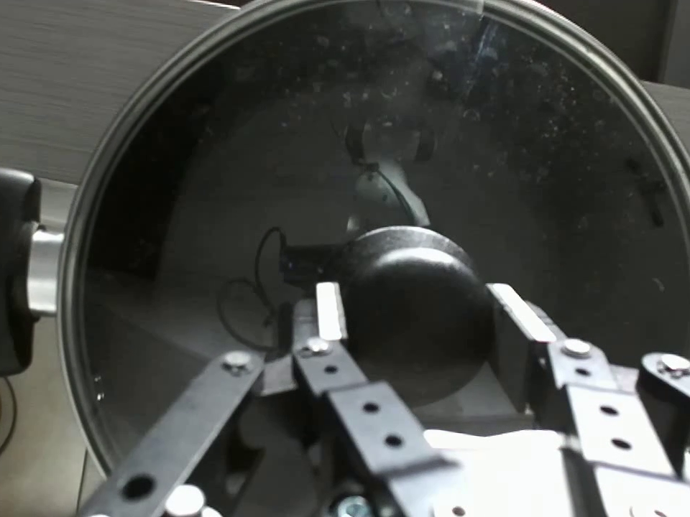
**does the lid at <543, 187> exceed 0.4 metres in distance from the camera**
no

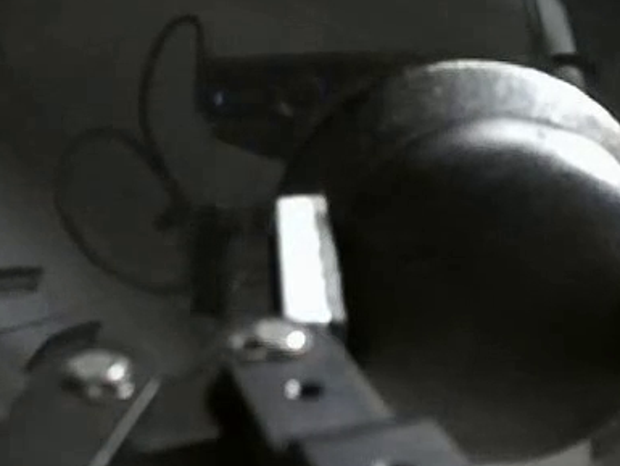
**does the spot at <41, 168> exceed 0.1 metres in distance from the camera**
yes

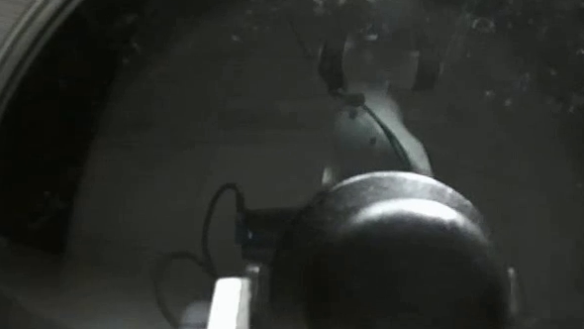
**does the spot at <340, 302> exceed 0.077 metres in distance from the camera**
yes

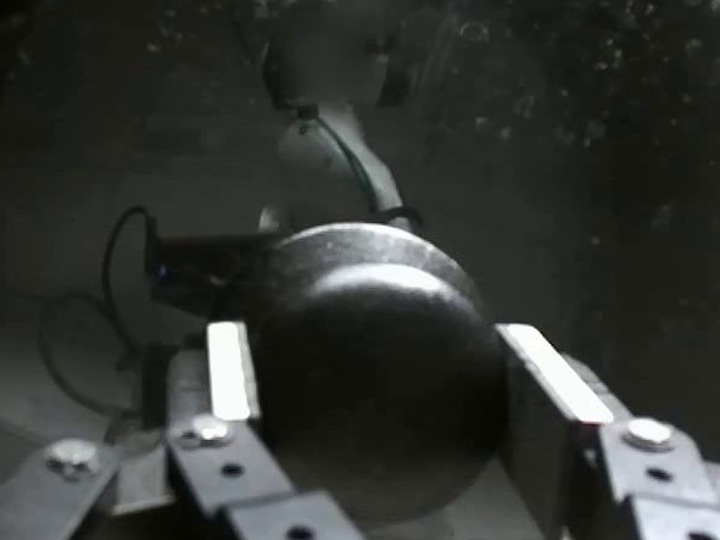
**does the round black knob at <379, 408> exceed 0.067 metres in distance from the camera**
yes

